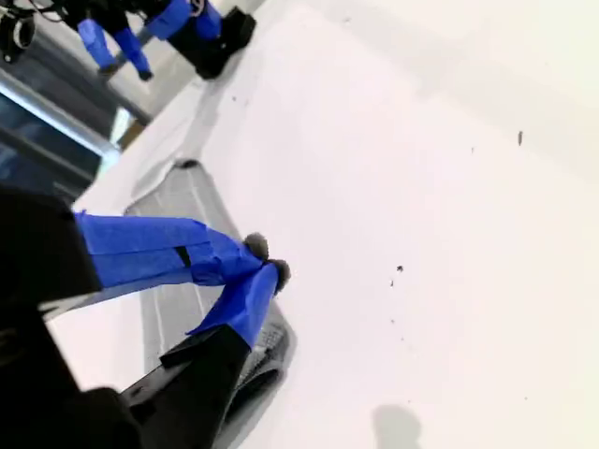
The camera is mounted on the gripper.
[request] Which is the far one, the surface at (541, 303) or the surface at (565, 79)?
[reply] the surface at (565, 79)
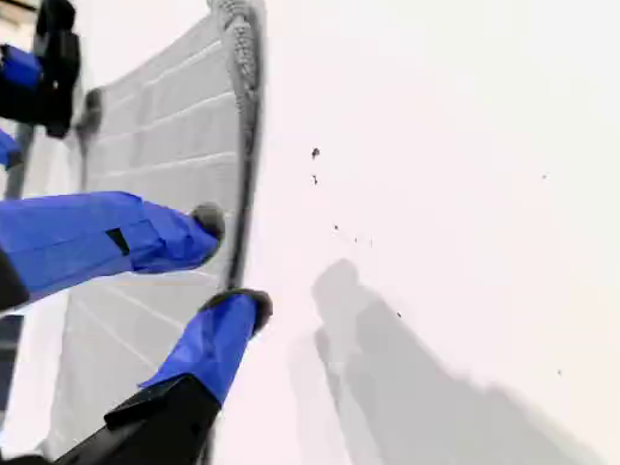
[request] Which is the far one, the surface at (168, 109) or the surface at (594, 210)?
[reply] the surface at (168, 109)
